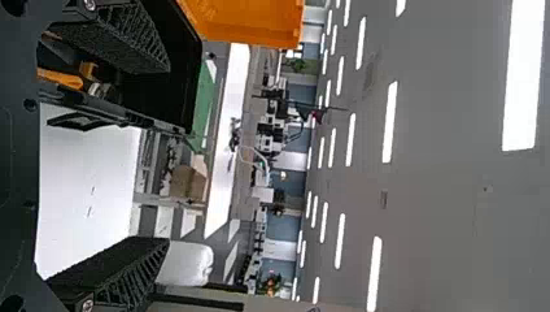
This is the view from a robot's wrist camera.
Kindly provide the distance between the surface at (400, 144) and the surface at (445, 298). Tell me briefly. Roughly 2.09 metres in a straight line.
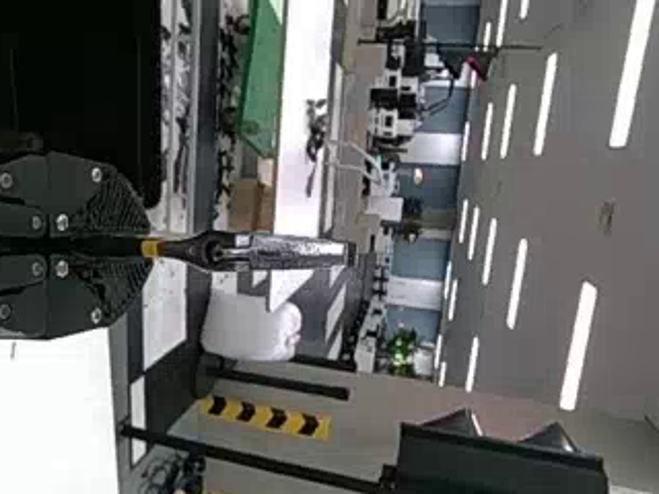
Kindly provide the distance between the surface at (192, 353) and the surface at (190, 361). Tell me briefly. Roughly 0.05 metres in a straight line.
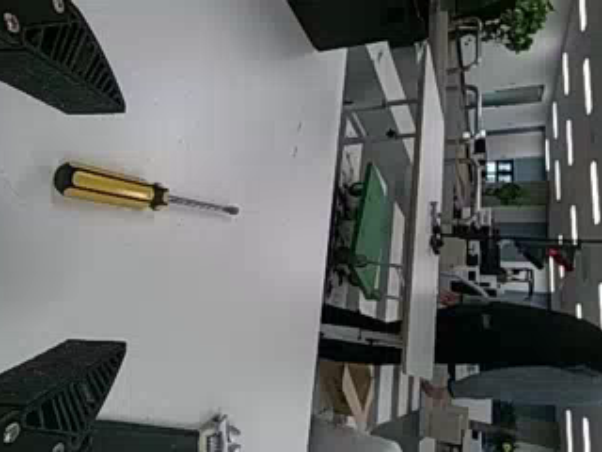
Kindly provide the distance between the surface at (377, 194) and the surface at (559, 370). Tell me briefly. Roughly 1.71 metres in a straight line.
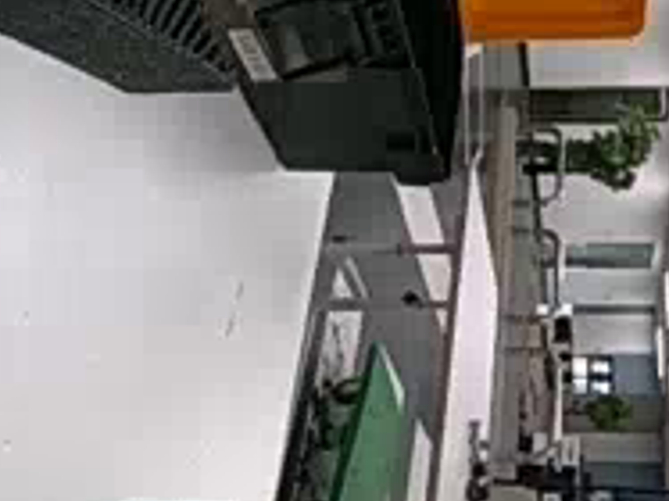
Kindly provide the distance between the surface at (663, 44) and the surface at (127, 373). Tell me briefly. Roughly 9.53 metres in a straight line.
